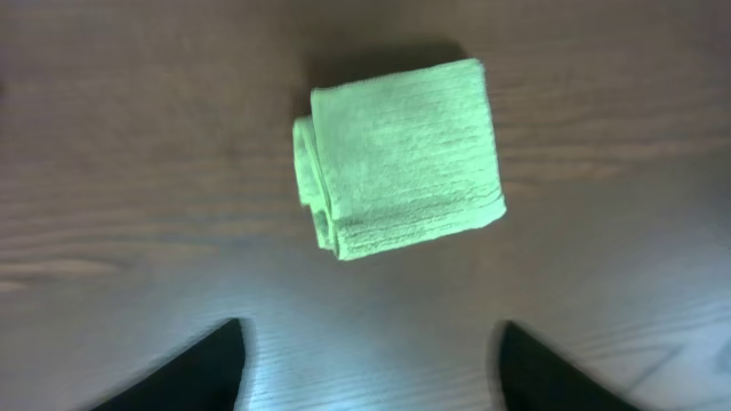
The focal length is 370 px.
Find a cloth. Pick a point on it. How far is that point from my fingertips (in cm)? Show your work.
Where the fingertips would meet: pixel (365, 337), depth ≈ 9.5 cm
Cloth: pixel (396, 155), depth ≈ 26.6 cm
Ahead = object depth − fingertip depth = 26.6 − 9.5 = 17.1 cm
Right of the fingertips ≈ 2.1 cm
Down from the fingertips ≈ -7.0 cm
Distance = √(ahead² + right² + down²) = √(17.1² + 2.1² + (-7.0)²) = 18.6 cm
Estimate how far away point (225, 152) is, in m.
0.28
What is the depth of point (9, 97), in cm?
25.7
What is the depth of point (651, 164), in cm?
34.9
